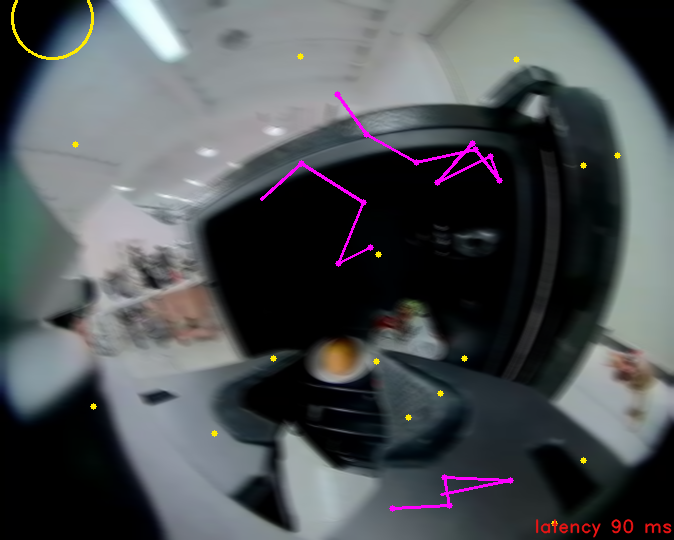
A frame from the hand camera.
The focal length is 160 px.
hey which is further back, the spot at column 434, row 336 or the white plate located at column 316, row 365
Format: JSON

{"answer": "white plate located at column 316, row 365"}

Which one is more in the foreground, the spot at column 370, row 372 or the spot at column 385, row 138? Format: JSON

{"answer": "spot at column 385, row 138"}

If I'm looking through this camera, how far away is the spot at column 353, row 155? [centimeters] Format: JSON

{"answer_cm": 10.1}

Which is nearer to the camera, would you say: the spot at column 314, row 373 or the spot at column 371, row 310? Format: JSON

{"answer": "spot at column 314, row 373"}

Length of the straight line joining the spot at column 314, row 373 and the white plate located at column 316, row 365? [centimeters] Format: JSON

{"answer_cm": 2.4}

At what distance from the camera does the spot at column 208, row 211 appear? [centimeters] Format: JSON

{"answer_cm": 15.7}

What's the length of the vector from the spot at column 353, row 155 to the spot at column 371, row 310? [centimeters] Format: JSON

{"answer_cm": 45.5}

